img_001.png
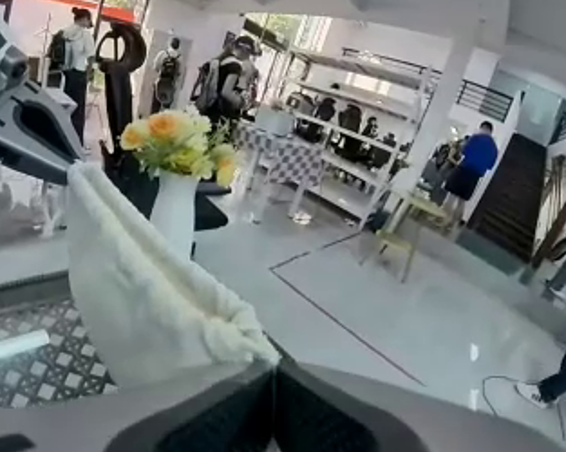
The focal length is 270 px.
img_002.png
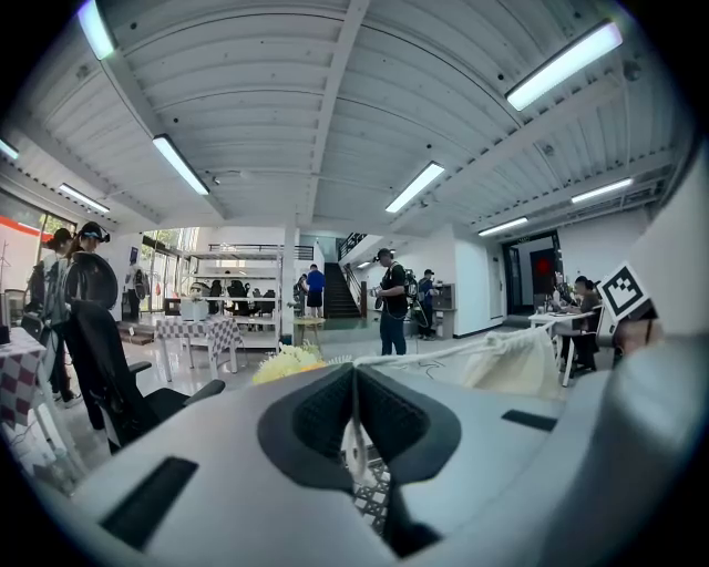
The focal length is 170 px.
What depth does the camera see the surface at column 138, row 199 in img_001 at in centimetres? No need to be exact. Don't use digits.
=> One hundred nine centimetres.
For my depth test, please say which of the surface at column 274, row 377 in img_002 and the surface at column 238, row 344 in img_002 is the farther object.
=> The surface at column 238, row 344 in img_002.
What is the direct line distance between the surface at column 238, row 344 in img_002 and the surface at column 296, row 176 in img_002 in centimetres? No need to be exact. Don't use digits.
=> Two hundred fifty-four centimetres.
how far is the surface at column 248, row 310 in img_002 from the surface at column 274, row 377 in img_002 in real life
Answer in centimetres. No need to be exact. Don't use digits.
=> Three hundred eighty-eight centimetres.
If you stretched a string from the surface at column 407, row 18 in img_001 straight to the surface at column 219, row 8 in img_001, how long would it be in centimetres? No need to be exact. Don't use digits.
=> Three hundred seventy-one centimetres.
